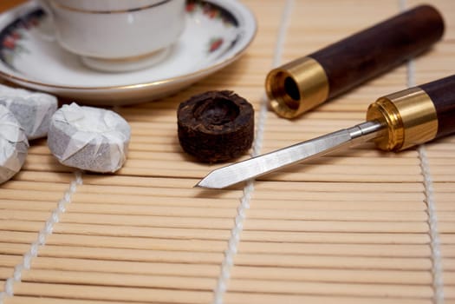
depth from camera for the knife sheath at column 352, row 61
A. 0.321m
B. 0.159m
A.
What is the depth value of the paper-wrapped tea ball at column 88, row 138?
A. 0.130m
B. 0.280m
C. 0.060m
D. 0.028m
B.
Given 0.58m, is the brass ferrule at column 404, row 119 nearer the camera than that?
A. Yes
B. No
A.
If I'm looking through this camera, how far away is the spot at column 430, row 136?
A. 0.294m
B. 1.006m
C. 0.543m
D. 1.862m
A.
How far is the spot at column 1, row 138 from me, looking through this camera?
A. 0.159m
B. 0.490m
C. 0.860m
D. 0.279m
D.
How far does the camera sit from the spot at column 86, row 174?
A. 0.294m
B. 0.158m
A.
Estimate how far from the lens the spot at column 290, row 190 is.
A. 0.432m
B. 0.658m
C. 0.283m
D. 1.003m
C.
